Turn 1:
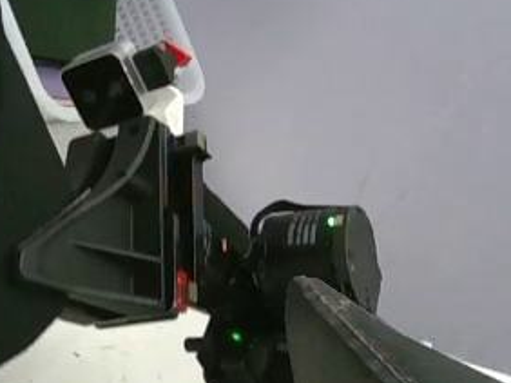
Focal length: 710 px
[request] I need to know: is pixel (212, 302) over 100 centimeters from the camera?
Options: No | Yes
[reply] No
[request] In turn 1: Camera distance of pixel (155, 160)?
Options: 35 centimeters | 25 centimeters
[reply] 35 centimeters
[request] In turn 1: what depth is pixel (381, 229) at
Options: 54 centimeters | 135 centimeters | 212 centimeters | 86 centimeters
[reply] 86 centimeters
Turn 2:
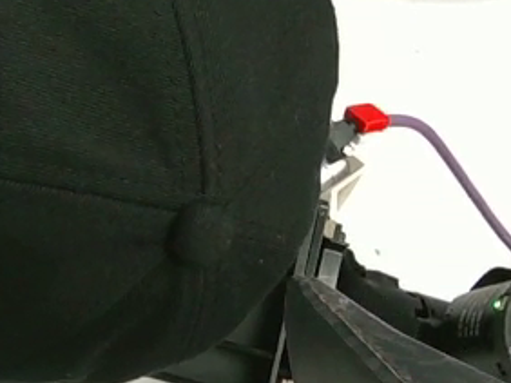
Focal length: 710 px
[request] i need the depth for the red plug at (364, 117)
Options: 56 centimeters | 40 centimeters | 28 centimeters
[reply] 40 centimeters
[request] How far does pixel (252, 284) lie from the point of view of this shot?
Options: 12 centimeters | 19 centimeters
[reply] 19 centimeters
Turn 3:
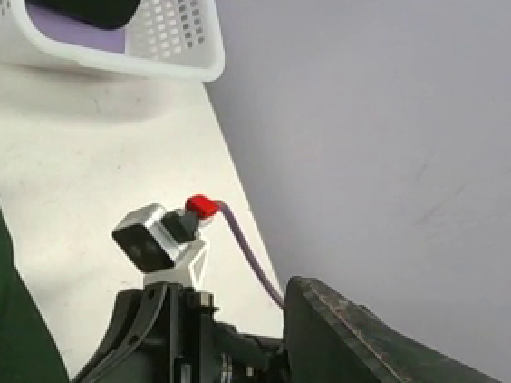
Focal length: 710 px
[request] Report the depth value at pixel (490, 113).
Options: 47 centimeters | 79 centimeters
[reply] 79 centimeters
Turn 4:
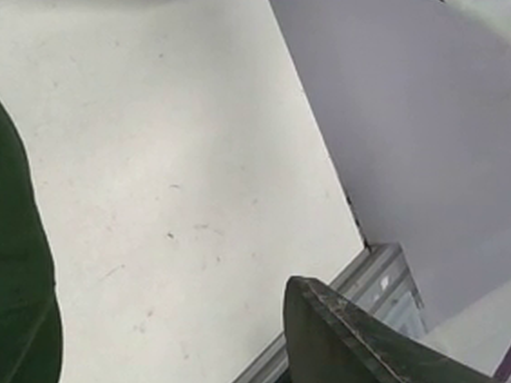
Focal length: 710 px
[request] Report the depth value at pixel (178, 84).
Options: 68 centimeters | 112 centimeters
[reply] 68 centimeters
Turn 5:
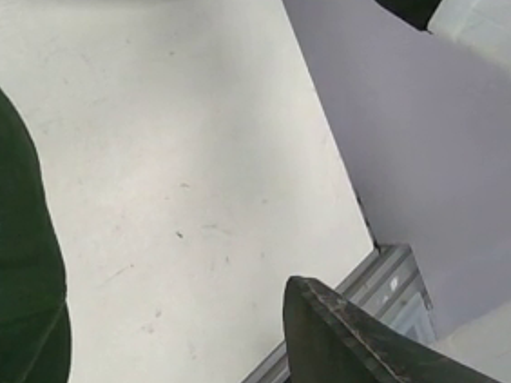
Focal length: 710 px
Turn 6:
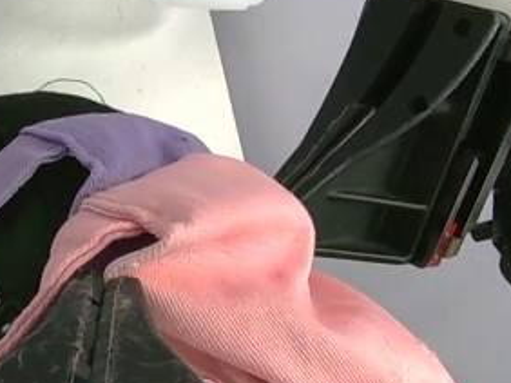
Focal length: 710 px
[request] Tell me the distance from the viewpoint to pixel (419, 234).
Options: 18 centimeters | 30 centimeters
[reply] 30 centimeters
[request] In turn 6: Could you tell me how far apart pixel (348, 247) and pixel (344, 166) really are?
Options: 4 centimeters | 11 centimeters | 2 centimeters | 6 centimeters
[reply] 4 centimeters
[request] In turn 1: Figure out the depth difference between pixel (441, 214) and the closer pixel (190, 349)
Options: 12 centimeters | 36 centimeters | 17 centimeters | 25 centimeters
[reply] 36 centimeters
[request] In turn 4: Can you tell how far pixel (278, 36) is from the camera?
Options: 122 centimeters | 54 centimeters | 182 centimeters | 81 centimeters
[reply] 81 centimeters
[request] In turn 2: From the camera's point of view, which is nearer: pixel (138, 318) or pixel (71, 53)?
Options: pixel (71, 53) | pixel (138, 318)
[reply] pixel (71, 53)
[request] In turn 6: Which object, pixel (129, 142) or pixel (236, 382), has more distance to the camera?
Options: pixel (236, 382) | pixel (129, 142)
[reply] pixel (129, 142)
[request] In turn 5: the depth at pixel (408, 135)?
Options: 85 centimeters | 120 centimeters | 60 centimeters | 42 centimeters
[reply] 85 centimeters
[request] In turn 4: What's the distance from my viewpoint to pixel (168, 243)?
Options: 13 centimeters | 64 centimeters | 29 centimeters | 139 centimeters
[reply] 64 centimeters
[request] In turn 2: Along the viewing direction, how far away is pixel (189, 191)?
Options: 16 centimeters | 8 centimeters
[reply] 16 centimeters
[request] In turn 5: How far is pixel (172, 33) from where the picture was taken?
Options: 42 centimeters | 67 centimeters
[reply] 67 centimeters
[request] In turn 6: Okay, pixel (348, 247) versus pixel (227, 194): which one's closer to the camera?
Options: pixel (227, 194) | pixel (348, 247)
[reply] pixel (227, 194)
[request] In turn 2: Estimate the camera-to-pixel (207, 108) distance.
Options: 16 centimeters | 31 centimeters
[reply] 16 centimeters
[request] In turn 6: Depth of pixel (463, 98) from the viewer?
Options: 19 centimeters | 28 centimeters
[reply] 28 centimeters
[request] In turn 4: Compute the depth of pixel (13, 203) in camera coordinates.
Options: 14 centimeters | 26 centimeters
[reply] 26 centimeters
